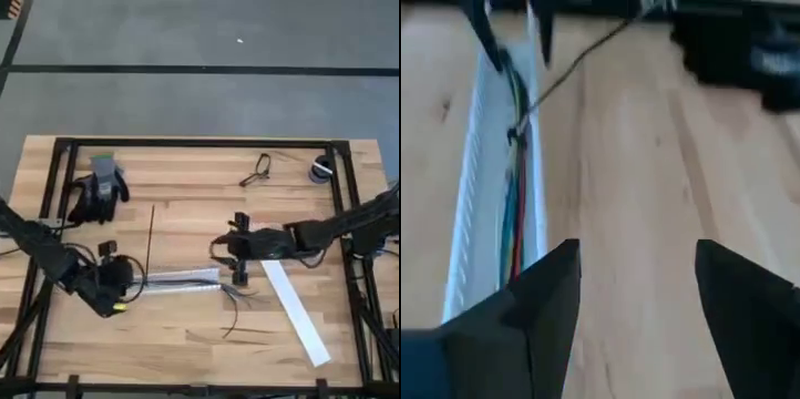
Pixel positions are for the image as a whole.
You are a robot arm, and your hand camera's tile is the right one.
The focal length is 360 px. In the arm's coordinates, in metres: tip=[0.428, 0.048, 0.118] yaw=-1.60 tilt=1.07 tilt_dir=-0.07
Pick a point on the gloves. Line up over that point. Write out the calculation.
Gloves: at (776, 50)
Spot straight below the gripper: (612, 374)
Error right in the picture ≈ 0.209 m
Error up in the picture ≈ 0.377 m
Picture right, in the arm's axes = (cos(yaw), sin(yaw)) = (cos(-1.60), sin(-1.60)) = (-0.029, -1.000)
Picture up, in the arm's axes = (-sin(yaw), cos(yaw)) = (1.000, -0.029)
Move = error right × picture right + error up × picture up = 0.209 × (-0.029, -1.000) + 0.377 × (1.000, -0.029) = (0.371, -0.220) m
New position = tip + move = (0.428, 0.048) + (0.371, -0.220) = (0.799, -0.172) m
Length of the move = √(0.371² + (-0.220)²) = 0.431 m
Lined up already (within 0.02 m)? 0.431 ≥ 0.02, so no
